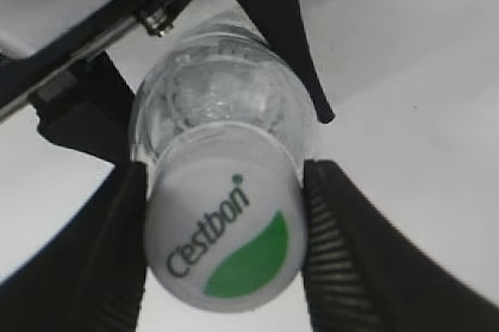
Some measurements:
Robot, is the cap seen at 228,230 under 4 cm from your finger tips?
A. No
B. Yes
B
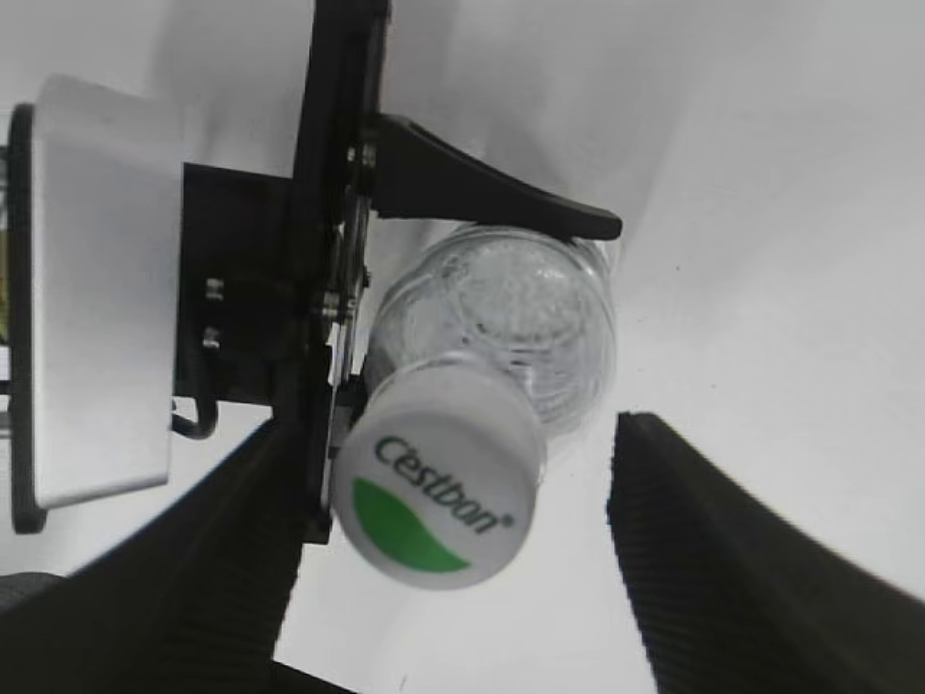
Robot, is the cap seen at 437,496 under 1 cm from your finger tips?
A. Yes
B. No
B
